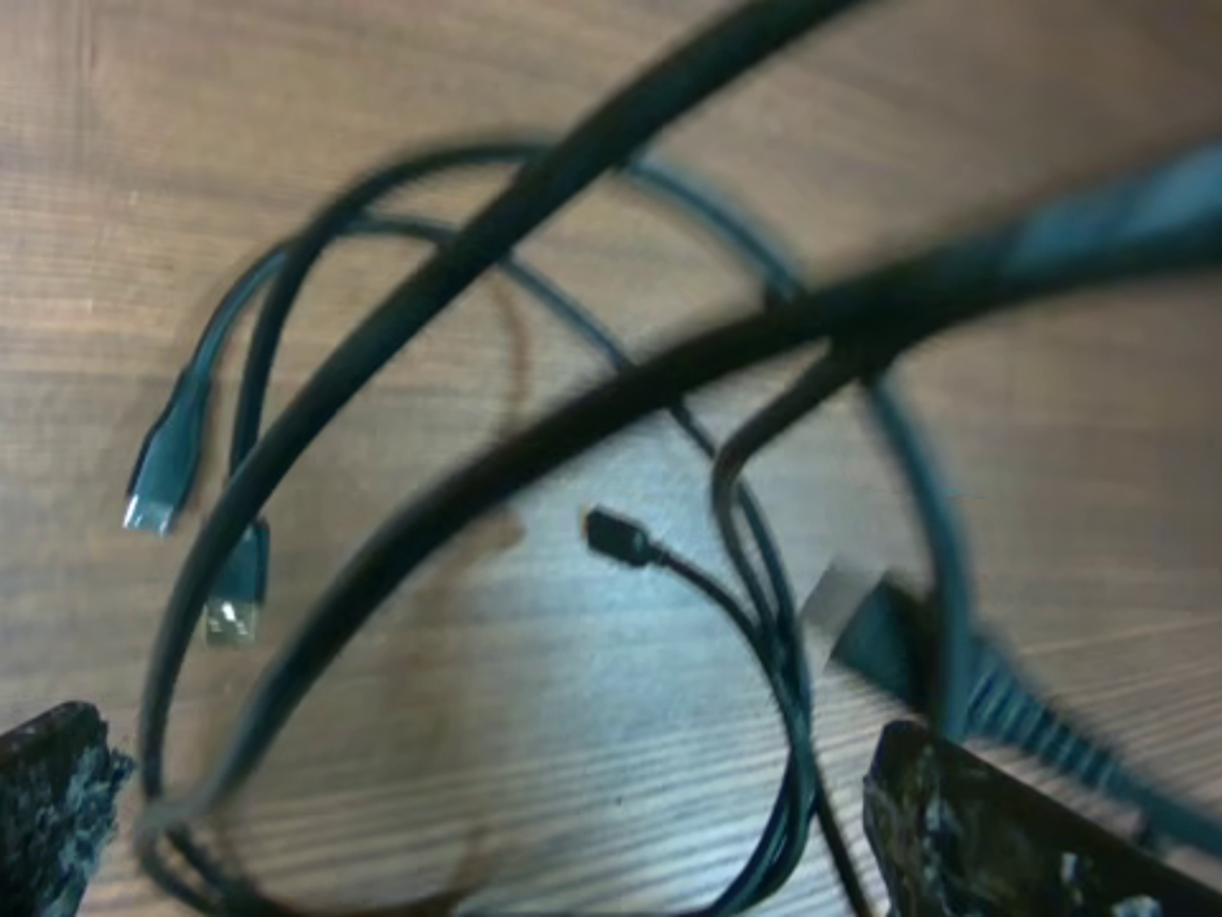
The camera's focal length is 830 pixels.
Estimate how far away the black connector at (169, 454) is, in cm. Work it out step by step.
Real size ≈ 4.5 cm
Edges: (145, 528), (197, 374)
Apparent size = sqrt((197 - 145)^2 + (528 - 374)^2) = 163 px
Distance = focal length * real size / apparent size = 830 * 4.5 / 163 = 22.9 cm
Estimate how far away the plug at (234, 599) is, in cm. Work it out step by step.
Real size ≈ 3.5 cm
Edges: (224, 646), (252, 526)
Apparent size = sqrt((252 - 224)^2 + (646 - 526)^2) = 123 px
Distance = focal length * real size / apparent size = 830 * 3.5 / 123 = 23.6 cm
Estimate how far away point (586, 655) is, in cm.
29.6
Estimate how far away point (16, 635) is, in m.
0.211
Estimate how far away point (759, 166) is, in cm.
34.8
